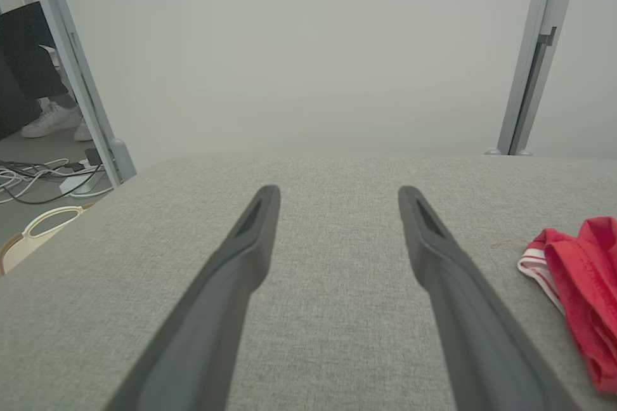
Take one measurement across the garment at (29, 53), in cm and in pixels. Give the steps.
True span ~ 39.9 cm
Edge pixels: (13, 9), (45, 96)
Span in pixels = sqrt((45 - 13)**2 + (96 - 9)**2) = 93 px
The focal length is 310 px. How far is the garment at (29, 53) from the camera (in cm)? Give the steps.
Distance from the camera = focal length * true span / span in pixels = 310 * 39.9 / 93 = 133.0 cm
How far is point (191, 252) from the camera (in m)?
0.268
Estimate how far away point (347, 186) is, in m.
0.354
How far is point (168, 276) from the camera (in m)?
0.245
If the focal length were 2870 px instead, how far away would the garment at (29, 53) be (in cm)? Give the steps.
Distance from the camera = focal length * true span / span in pixels = 2870 * 39.9 / 93 = 1231.3 cm
